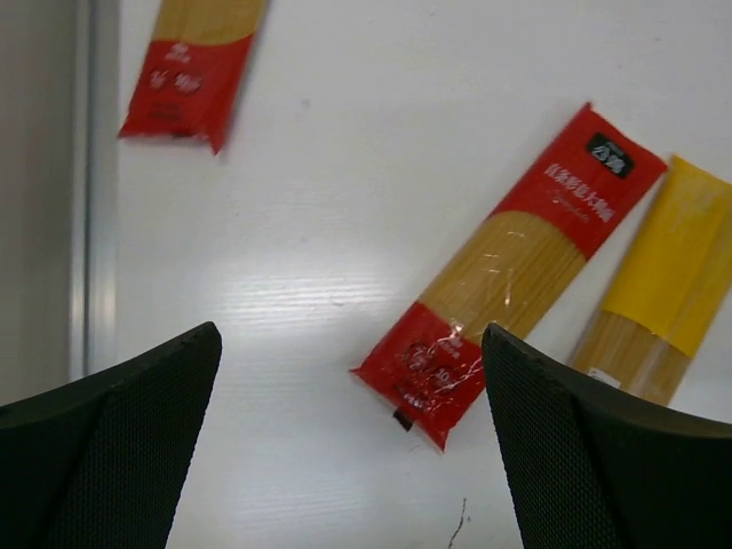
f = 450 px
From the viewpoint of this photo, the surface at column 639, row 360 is 33.1 centimetres away.
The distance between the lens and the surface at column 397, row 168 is 36.9 centimetres.
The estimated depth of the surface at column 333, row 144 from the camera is 36.9 centimetres.
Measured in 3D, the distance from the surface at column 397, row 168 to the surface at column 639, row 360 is 23.6 centimetres.
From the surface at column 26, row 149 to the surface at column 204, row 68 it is 16.8 centimetres.
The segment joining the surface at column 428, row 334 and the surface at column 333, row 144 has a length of 17.2 centimetres.
